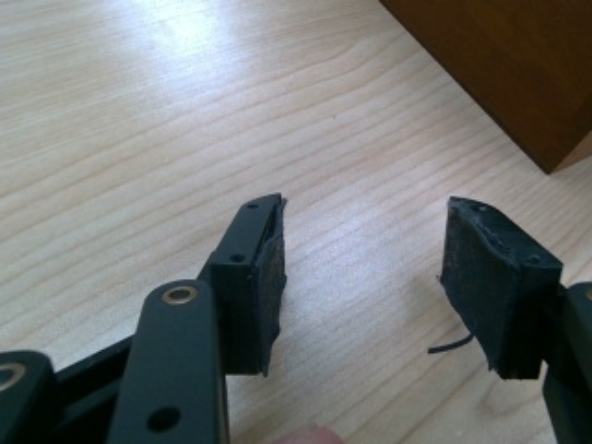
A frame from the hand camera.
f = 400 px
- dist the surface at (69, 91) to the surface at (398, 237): 126 millimetres
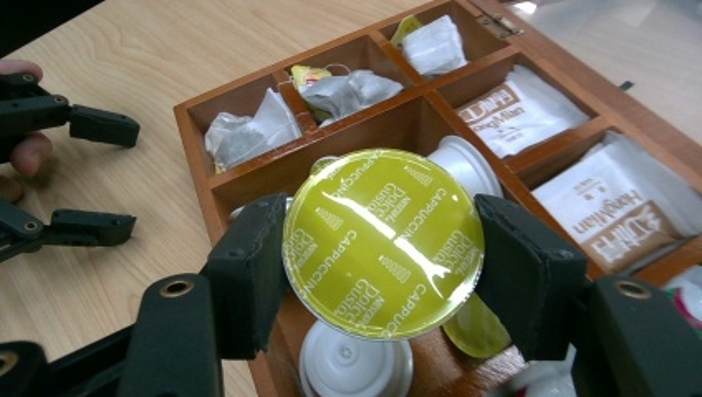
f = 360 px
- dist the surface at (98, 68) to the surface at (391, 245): 364 millimetres
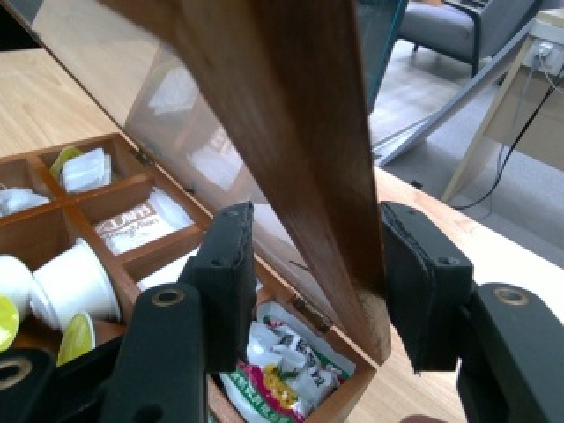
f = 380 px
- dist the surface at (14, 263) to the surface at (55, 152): 102 millimetres
